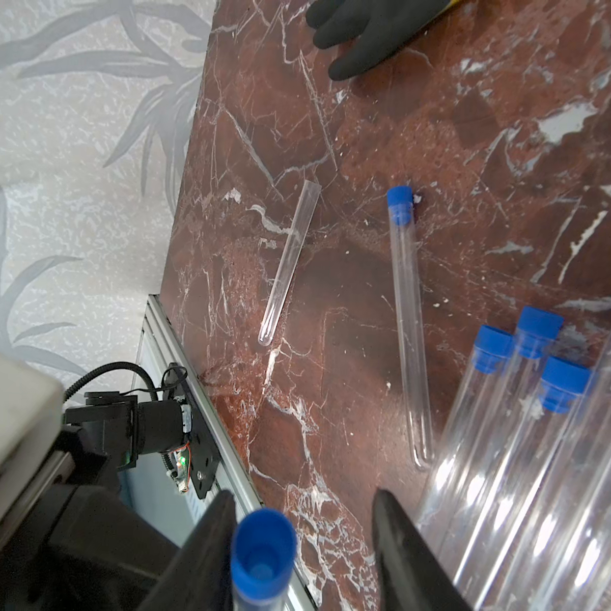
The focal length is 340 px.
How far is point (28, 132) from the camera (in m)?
0.514
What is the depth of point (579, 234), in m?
0.152
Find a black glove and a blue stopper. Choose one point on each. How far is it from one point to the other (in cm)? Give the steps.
Black glove: pixel (385, 22), depth ≈ 21.4 cm
Blue stopper: pixel (263, 542), depth ≈ 8.2 cm
Offset across the image ≈ 22.6 cm
Depth offset = 21.4 − 8.2 = 13.2 cm
Distance = √(offset across the image² + depth offset²) = √(22.6² + 13.2²) = 26.2 cm
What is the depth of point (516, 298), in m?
0.170
